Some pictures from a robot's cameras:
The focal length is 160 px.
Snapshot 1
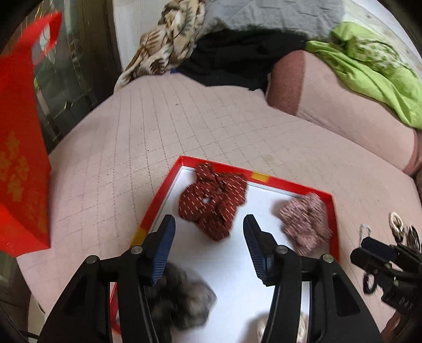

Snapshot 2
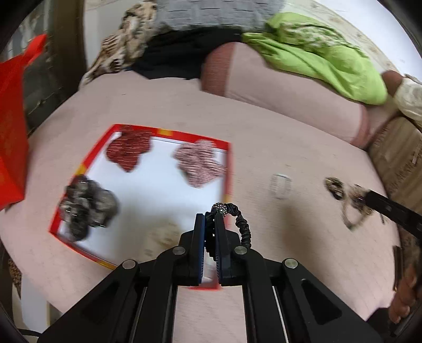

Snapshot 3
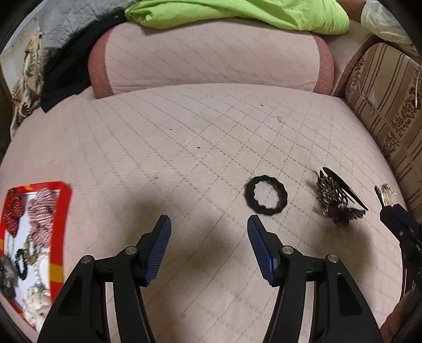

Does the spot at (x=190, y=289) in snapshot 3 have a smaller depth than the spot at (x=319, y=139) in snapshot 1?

Yep.

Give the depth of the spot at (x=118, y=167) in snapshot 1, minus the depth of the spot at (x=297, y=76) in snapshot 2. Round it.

-0.18 m.

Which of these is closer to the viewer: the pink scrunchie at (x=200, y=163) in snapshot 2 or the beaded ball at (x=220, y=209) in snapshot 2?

The beaded ball.

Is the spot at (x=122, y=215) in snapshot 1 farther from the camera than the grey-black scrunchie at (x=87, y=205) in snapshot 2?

Yep.

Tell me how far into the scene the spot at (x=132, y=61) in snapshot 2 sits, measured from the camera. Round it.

0.54 m.

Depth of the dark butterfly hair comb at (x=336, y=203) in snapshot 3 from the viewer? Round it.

0.16 m.

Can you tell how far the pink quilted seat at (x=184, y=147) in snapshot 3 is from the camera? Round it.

0.24 m.

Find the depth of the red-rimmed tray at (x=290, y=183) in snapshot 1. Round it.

0.22 m.

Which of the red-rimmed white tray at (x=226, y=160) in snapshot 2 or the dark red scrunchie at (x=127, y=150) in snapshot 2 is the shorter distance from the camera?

The dark red scrunchie.

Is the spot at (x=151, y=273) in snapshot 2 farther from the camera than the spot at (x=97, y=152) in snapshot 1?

Nope.

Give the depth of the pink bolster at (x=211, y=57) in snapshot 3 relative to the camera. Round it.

0.33 m.

